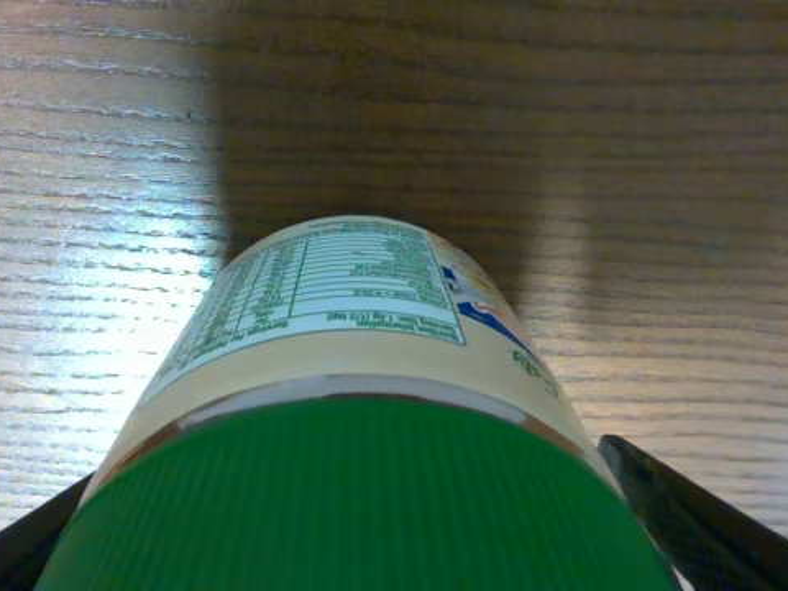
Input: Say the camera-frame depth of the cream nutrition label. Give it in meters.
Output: ~0.07 metres.
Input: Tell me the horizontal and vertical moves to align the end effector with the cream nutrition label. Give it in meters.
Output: 0.00 metres to the left, then 0.04 metres up.
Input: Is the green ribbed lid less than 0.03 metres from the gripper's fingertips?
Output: Nope.
